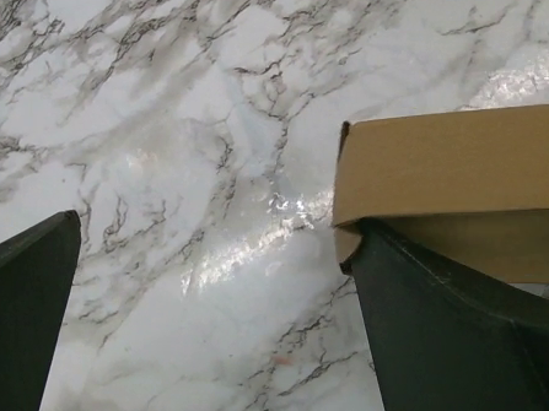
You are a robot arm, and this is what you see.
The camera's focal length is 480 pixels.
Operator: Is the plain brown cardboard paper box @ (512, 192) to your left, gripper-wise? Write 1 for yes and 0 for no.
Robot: 0
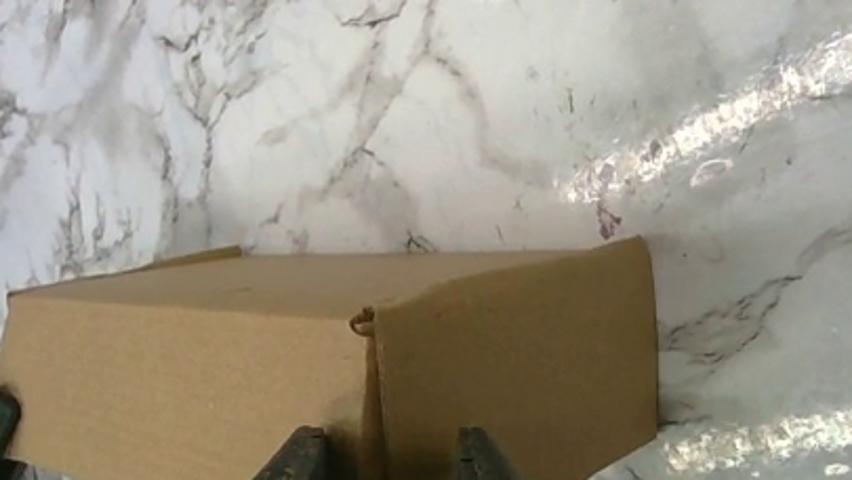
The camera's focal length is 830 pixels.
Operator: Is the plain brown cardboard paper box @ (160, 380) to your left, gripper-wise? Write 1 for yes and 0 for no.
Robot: 1
